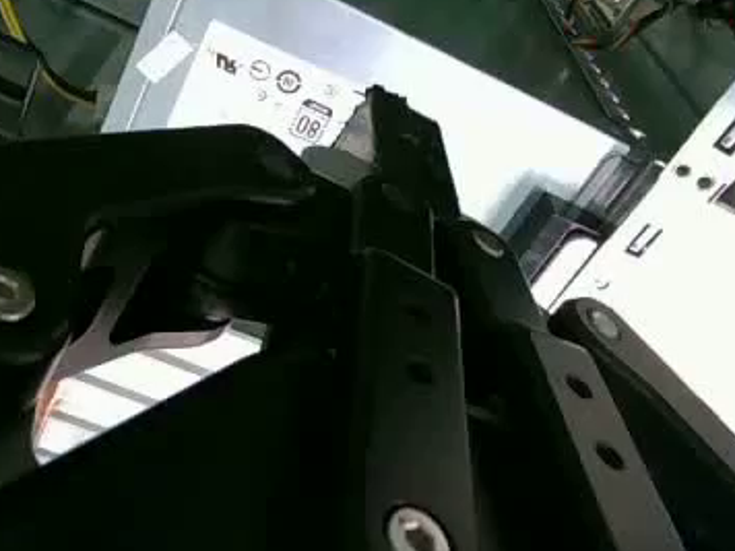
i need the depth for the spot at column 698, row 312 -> about 46.5 centimetres
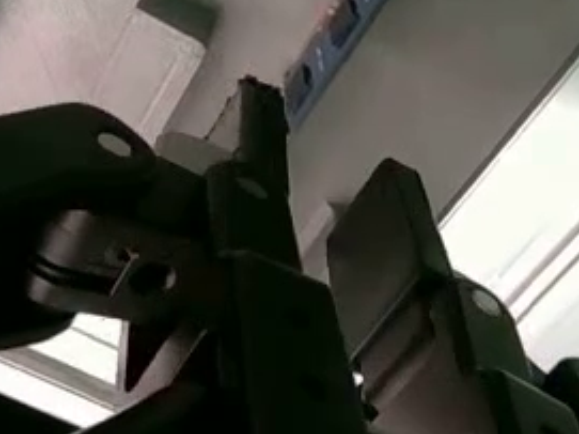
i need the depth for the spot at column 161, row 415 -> about 8.2 centimetres
